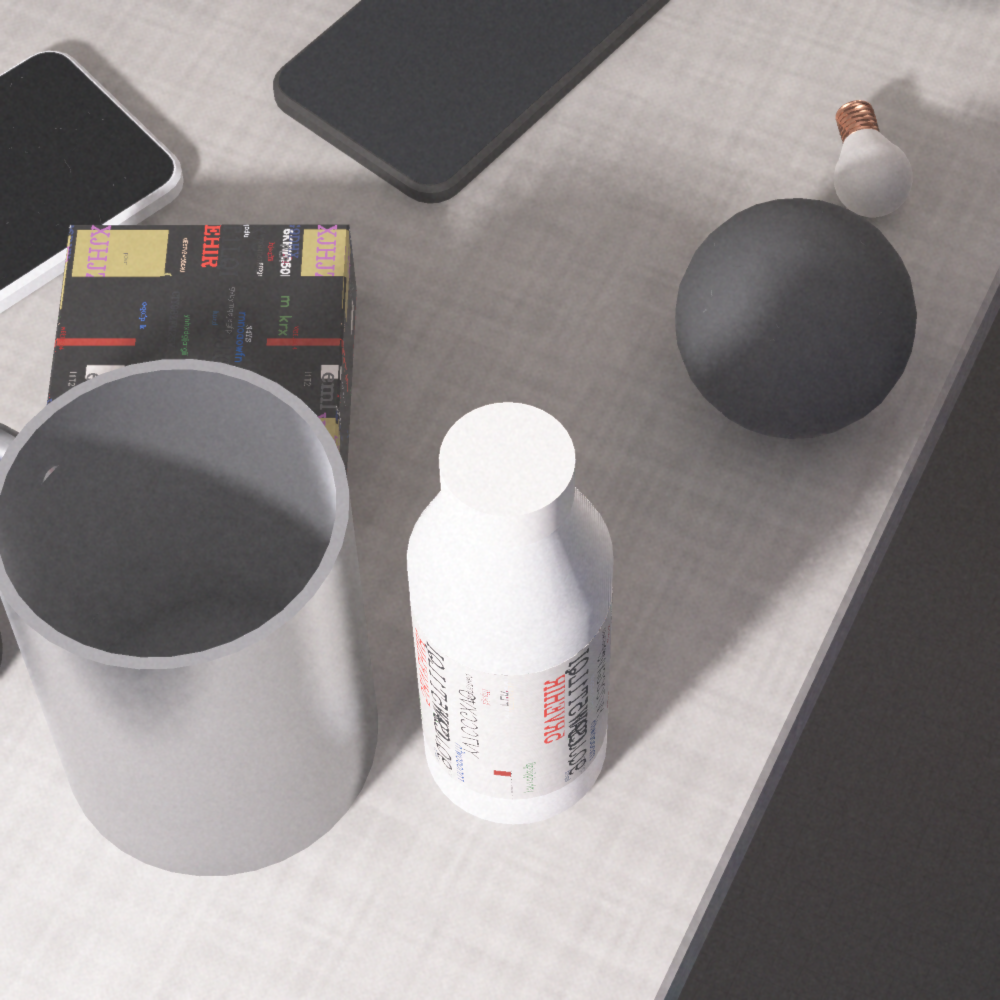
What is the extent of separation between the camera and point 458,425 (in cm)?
56.6

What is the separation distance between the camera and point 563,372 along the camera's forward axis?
29.16 inches

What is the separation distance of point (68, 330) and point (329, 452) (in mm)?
148

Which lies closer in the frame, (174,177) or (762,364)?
(762,364)

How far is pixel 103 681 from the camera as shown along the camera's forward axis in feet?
1.877

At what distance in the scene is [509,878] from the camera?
65.6cm

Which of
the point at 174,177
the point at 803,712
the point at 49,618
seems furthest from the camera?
the point at 174,177

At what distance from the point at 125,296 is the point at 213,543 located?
0.284 feet

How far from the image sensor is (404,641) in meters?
0.694

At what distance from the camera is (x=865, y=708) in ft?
4.979

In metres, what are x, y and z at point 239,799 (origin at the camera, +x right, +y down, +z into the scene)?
(-0.064, 0.073, 0.623)

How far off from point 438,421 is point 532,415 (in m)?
0.167

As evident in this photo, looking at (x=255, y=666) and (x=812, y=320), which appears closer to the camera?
(x=255, y=666)

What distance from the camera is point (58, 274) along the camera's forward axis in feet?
2.496

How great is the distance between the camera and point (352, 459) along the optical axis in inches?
28.57

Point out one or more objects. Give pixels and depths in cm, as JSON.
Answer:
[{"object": "bulb", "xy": [869, 164], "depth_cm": 75.1}, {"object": "ball", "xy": [795, 318], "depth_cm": 67.5}]

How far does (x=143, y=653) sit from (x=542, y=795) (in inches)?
4.67

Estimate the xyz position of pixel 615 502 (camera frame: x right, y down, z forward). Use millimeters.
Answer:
(32, 1, 716)
